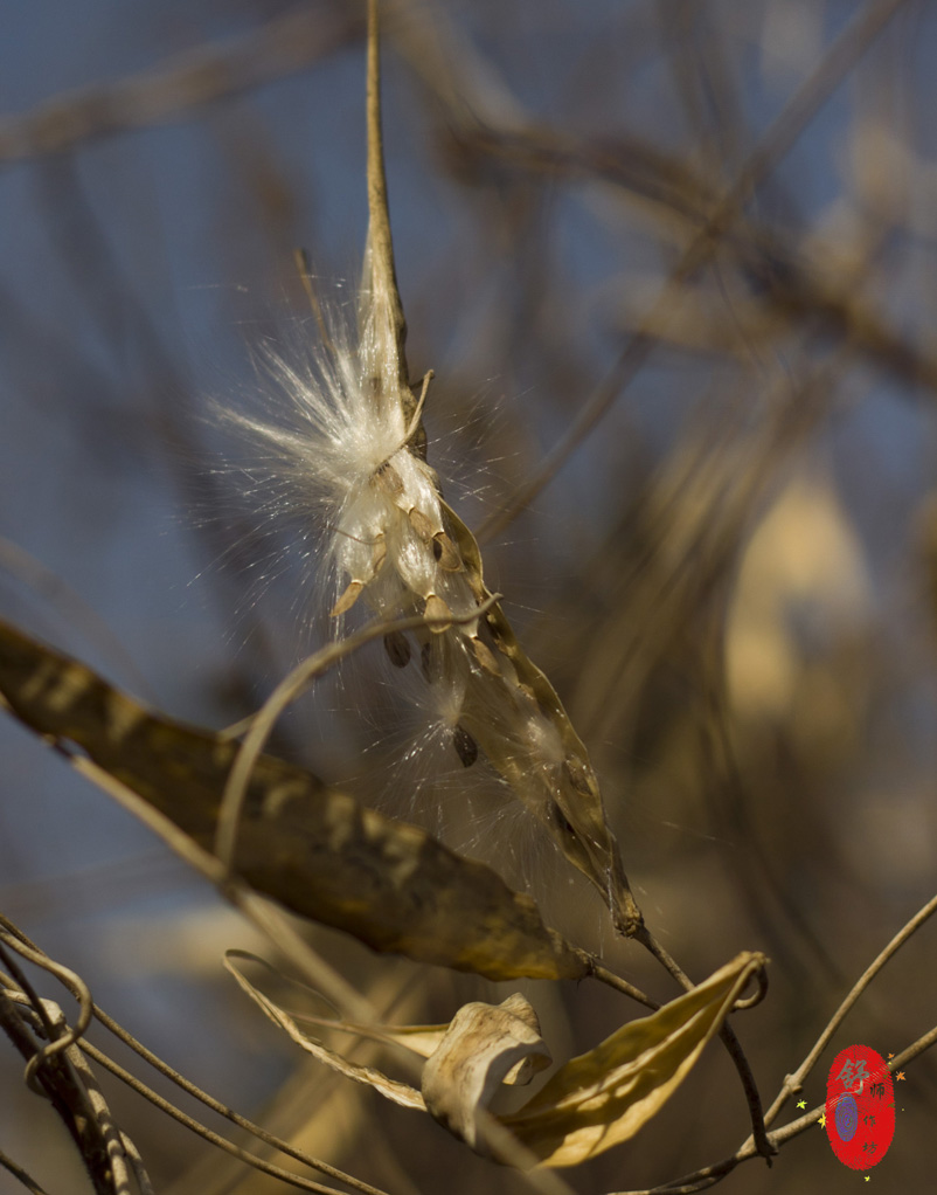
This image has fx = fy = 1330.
Prompt: the curled dried leaf located at (626,1075), width
Tell me briefly.
Response: Close to 1.0 centimeters.

Prompt: Distance of the yellow dried leaf located at (323,1050) from the lens? Tell me briefly.
Response: Around 17.1 centimeters.

Prompt: Report the depth value at the curled dried leaf located at (626,1075). Tell me briefly.
Response: Depth: 15.8 centimeters.

